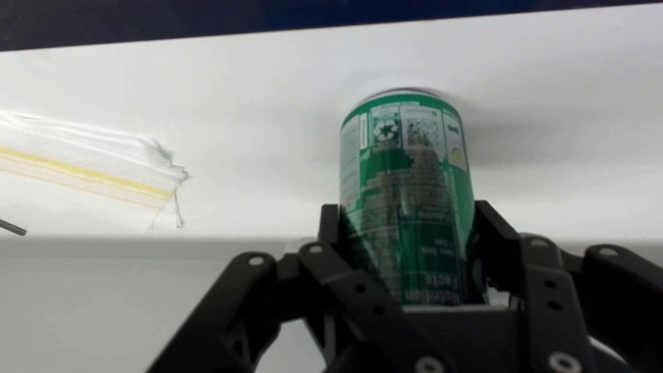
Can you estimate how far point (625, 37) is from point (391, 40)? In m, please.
About 0.082m.
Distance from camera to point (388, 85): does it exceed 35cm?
No
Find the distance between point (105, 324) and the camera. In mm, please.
About 446mm.
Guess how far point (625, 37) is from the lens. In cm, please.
Its depth is about 13.5cm.
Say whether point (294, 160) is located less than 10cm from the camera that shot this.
No
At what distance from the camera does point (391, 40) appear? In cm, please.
About 14.3cm from the camera.
